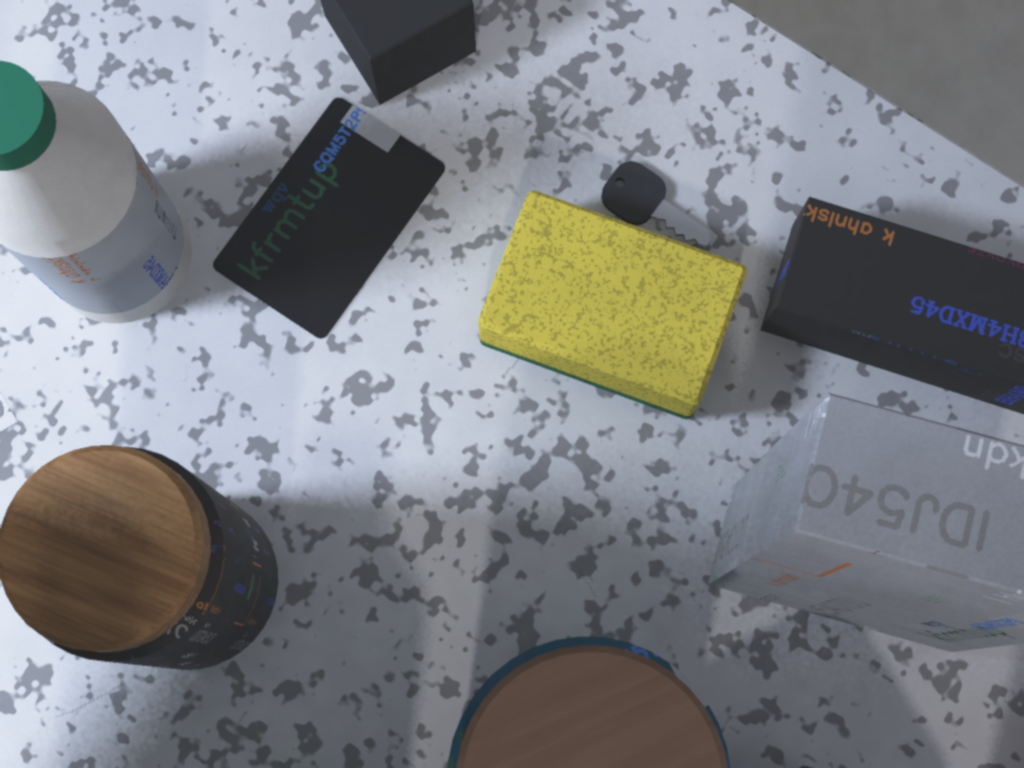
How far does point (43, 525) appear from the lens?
43.5cm

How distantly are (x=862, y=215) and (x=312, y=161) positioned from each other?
21.3cm

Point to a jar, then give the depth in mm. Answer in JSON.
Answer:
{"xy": [135, 561], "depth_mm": 433}

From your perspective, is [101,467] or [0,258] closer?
[101,467]

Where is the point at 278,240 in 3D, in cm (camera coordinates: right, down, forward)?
(-9.1, -5.6, 59.2)

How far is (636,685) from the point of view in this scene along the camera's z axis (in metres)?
0.420

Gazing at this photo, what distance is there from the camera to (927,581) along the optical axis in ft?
1.349

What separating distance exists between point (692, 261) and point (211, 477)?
0.650 feet

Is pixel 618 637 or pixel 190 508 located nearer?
pixel 190 508

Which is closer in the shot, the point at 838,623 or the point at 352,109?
the point at 838,623

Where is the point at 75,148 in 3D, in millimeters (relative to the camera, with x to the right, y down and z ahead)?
(-136, -73, 471)

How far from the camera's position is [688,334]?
0.552 meters

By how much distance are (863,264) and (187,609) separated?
0.894 ft

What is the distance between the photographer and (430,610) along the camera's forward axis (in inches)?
22.18

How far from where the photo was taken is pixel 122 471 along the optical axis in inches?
17.26

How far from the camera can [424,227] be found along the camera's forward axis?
594 millimetres

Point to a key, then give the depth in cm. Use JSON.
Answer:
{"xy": [647, 202], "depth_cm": 59.2}

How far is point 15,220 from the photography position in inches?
18.78

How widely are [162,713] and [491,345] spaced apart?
0.183 metres
